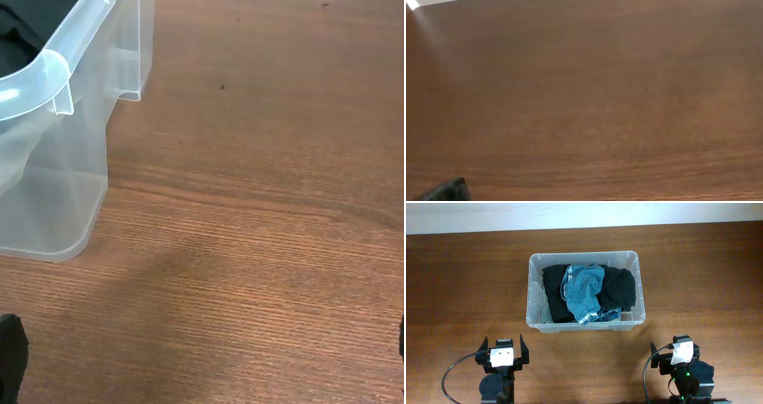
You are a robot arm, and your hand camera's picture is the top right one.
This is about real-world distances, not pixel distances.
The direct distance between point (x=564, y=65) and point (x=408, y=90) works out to 0.22 meters.
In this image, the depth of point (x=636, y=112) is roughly 0.35 meters.
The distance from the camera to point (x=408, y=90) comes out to 0.53 meters.
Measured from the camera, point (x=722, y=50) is 0.38 meters away.
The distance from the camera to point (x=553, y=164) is 0.34 meters.
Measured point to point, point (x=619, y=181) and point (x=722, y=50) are 0.18 meters apart.
